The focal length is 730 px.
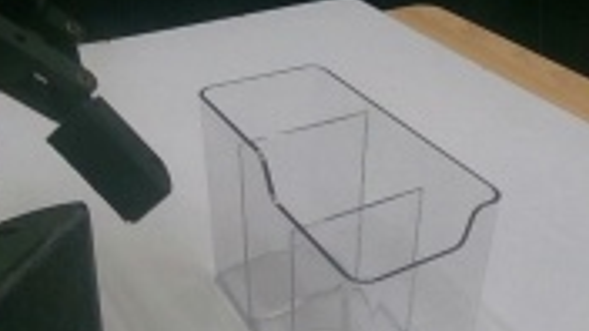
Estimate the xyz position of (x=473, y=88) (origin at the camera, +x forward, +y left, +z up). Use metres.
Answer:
(0.558, -0.139, 0.059)

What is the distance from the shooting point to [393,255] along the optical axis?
11.57 inches

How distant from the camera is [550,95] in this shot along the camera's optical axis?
0.598 meters

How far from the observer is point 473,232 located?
242 millimetres

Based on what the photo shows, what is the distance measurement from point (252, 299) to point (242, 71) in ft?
0.979

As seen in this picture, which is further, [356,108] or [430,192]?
[356,108]

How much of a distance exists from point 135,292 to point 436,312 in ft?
0.533

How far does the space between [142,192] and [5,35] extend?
65mm

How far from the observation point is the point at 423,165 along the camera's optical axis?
28.0 centimetres

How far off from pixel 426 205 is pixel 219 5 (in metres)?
0.906

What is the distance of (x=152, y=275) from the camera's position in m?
0.367

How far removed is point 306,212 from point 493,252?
121 millimetres

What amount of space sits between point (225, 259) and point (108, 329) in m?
0.061

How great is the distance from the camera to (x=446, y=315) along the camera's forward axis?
0.259m

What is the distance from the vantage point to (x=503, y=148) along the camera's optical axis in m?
0.476

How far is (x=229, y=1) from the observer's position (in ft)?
3.757

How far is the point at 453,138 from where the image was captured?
0.489 m

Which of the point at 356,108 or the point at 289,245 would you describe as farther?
the point at 356,108

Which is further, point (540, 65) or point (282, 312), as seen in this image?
point (540, 65)

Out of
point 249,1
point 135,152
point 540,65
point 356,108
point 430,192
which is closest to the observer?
point 135,152

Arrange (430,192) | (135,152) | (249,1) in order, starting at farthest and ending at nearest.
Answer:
(249,1) > (430,192) > (135,152)

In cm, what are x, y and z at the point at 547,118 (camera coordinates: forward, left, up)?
(51.4, -18.2, 3.4)

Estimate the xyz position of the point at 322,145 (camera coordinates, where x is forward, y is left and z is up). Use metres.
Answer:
(0.304, -0.012, 0.008)
